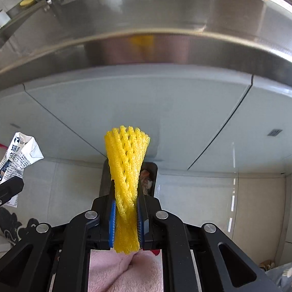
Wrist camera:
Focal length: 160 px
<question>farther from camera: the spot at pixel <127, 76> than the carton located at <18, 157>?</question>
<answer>Yes</answer>
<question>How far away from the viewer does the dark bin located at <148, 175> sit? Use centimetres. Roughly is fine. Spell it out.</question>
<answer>Sixty-three centimetres</answer>
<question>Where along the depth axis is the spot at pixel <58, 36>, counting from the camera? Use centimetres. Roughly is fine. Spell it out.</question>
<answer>Thirteen centimetres</answer>
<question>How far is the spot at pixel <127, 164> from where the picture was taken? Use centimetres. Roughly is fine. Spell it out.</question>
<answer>Eleven centimetres</answer>
